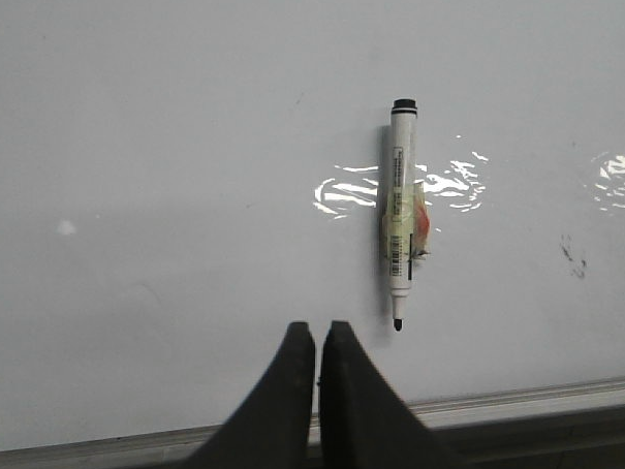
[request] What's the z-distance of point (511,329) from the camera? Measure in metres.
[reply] ~0.336 m
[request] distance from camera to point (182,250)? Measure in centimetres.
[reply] ~31.7 cm
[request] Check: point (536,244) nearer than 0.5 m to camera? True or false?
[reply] True
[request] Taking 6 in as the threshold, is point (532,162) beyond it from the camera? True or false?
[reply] True
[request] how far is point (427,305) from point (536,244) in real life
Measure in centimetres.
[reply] ~8.2 cm
